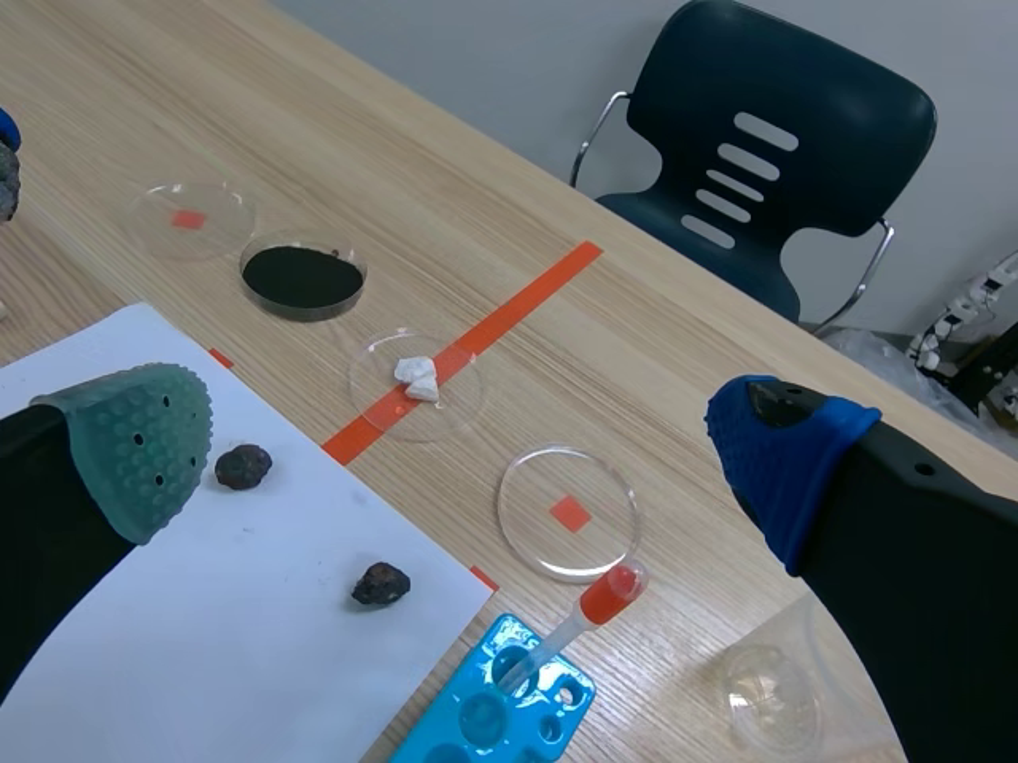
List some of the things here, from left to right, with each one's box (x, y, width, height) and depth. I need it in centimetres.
white paper sheet: [0, 305, 490, 458]; 29.9 cm
clear petri dish: [124, 183, 132, 78]; 46.4 cm
dark rock: [215, 443, 57, 47]; 33.7 cm
petri dish with black powder: [240, 230, 127, 91]; 45.4 cm
clear petri dish: [348, 327, 137, 115]; 41.0 cm
dark rock: [352, 563, 58, 43]; 31.2 cm
blue test tube rack: [391, 614, 204, 149]; 23.6 cm
white chalk piece: [394, 358, 42, 27]; 41.3 cm
white chalk piece: [406, 377, 33, 25]; 40.7 cm
clear petri dish: [496, 445, 145, 138]; 38.9 cm
plastic dropper: [498, 560, 151, 135]; 19.7 cm
dark green chair: [571, 0, 366, 331]; 103.1 cm
clear plastic beaker: [722, 595, 175, 168]; 29.7 cm

